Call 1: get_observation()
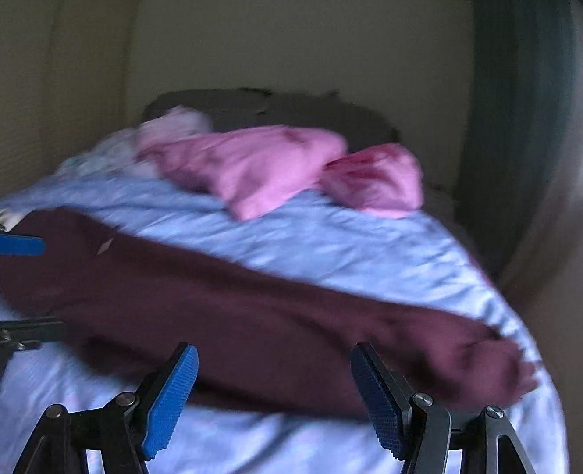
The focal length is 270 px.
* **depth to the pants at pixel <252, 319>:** 29.0 centimeters
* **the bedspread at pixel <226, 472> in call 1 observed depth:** 16.1 centimeters
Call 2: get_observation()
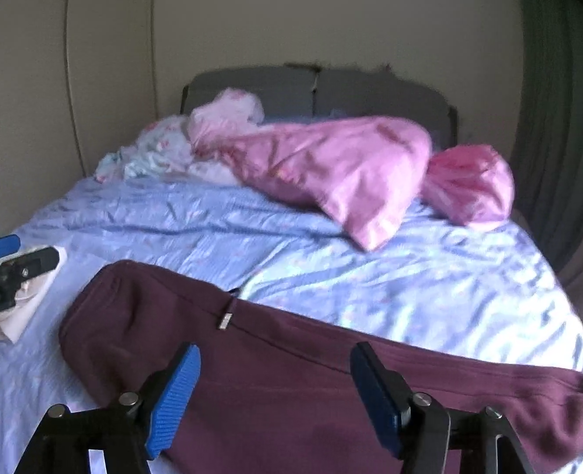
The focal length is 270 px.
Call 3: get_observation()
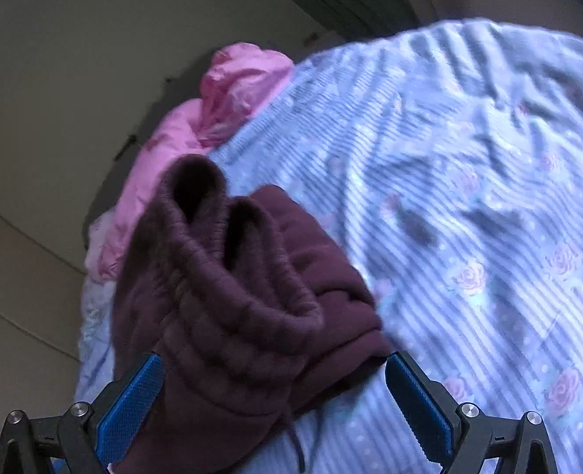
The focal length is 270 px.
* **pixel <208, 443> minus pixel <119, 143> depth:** -152.2 centimeters
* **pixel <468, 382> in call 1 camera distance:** 20.6 centimeters
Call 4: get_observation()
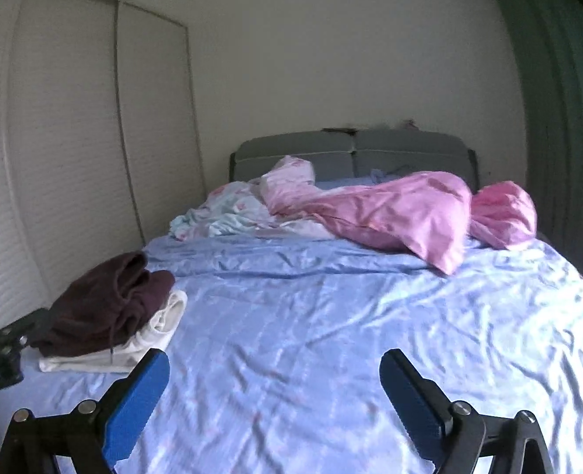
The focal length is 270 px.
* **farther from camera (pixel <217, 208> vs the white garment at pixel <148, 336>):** pixel <217, 208>
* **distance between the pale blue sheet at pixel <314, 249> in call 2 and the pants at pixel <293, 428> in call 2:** 30.0 centimeters
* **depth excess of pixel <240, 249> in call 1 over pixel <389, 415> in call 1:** 40.7 centimeters
